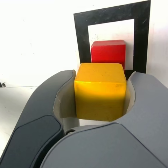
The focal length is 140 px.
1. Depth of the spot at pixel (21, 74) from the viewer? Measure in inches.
Approx. 9.7 inches
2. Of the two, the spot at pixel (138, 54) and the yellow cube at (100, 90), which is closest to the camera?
The yellow cube at (100, 90)
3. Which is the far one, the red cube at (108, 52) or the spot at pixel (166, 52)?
The spot at pixel (166, 52)
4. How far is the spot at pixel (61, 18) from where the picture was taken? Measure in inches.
Approx. 7.6 inches
